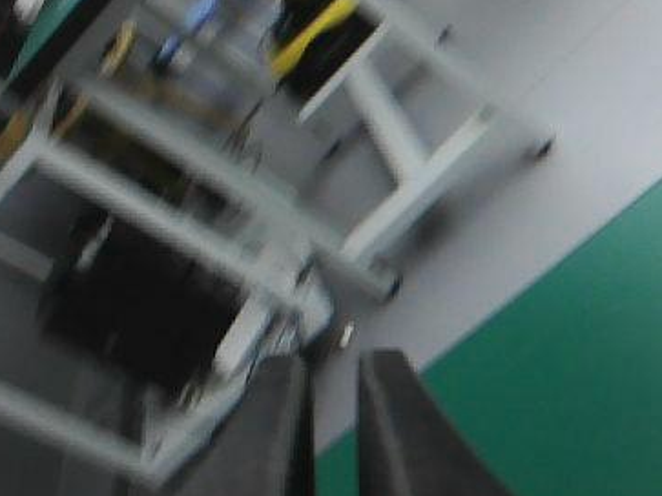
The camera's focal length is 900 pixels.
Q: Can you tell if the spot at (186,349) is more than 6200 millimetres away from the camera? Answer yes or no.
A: no
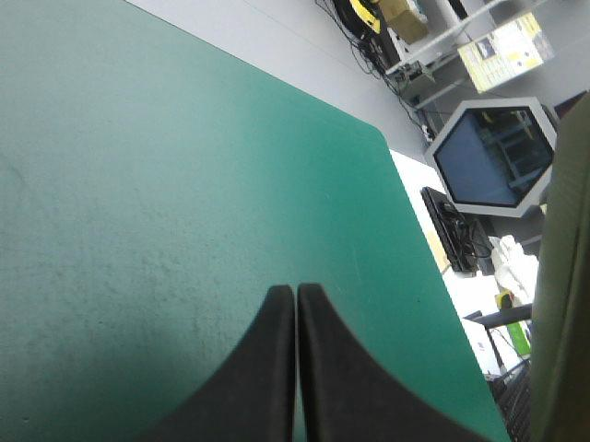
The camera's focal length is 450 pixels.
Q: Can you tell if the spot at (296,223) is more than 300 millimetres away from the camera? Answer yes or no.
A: yes
